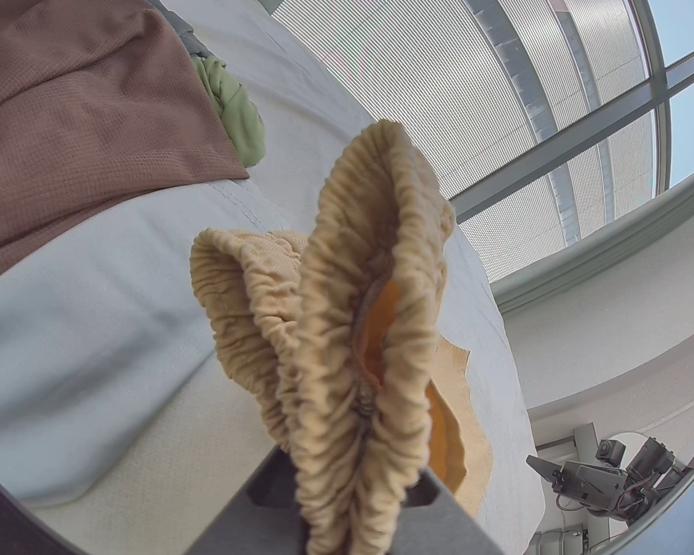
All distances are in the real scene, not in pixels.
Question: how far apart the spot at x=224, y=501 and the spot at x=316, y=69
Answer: ~979 millimeters

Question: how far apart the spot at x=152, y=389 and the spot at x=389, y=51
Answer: ~1282 millimeters

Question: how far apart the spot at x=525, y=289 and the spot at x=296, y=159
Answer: ~1983 millimeters

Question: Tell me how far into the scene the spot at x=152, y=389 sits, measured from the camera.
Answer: ~102 millimeters

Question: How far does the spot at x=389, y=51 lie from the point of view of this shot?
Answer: ~857 millimeters

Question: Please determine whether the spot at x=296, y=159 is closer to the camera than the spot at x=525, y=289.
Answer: Yes

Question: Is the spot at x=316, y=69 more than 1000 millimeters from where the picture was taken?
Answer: No

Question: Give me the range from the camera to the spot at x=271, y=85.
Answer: ~352 millimeters

